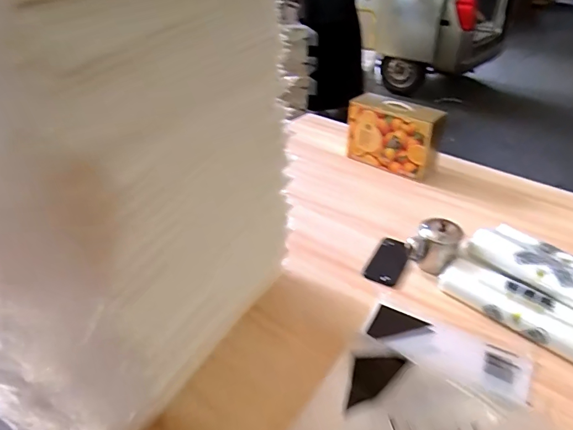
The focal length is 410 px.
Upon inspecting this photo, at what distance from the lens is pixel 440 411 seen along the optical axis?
0.48 meters

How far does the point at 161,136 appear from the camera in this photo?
0.40 meters

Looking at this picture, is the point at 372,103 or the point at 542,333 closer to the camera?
the point at 542,333

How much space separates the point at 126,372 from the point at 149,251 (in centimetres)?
14.8

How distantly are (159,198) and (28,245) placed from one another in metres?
0.13

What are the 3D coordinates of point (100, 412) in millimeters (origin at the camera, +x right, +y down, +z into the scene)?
(-199, 213, 456)

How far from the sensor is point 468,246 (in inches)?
32.37

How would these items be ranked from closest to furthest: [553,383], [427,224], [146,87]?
[146,87] < [553,383] < [427,224]

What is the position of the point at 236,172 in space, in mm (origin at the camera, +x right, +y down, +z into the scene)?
(-68, -58, 565)

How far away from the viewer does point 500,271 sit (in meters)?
0.77

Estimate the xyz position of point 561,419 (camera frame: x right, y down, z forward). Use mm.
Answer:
(416, 309, 590)

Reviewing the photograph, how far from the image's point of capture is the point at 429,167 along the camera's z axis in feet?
3.68

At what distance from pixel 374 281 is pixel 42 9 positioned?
0.71 meters

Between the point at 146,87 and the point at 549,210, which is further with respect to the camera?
the point at 549,210

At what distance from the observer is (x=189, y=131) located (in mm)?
446

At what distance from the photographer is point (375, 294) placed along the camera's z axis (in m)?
0.80

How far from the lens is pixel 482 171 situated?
1104 millimetres

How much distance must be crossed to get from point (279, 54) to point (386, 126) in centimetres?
62.8

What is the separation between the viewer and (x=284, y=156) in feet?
2.16

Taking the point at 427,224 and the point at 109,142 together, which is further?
the point at 427,224

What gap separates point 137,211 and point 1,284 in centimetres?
11.9

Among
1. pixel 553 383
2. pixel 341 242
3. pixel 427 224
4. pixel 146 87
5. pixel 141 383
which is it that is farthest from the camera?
pixel 341 242

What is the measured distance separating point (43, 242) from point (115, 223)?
6.0 cm
